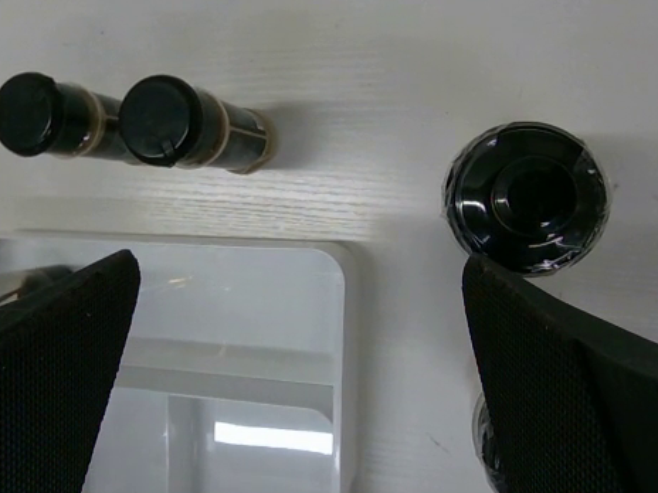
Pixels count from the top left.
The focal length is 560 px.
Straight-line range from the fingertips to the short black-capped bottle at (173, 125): 122 millimetres.
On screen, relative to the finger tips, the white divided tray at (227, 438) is lower.
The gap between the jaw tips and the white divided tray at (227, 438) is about 242 millimetres.
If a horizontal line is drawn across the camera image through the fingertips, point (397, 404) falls below it.
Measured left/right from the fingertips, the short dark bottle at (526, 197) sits 69 millimetres to the right.
